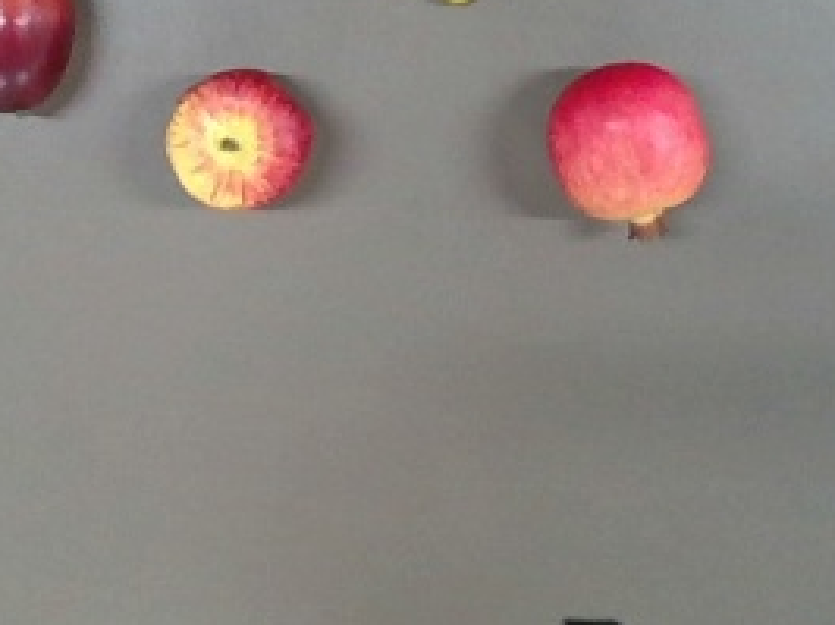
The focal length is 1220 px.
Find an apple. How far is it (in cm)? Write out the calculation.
Pixel: (243, 133)
Opposite edges: (167, 139), (312, 139)
Size in pixels = 312 - 167 = 145 px
Actual size ≈ 7.0 cm
Distance from the camera = focal length * actual size / size in pixels = 1220 * 7.0 / 145 = 58.9 cm
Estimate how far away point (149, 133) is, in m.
0.653
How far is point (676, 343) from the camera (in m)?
0.650
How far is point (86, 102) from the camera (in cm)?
65.3
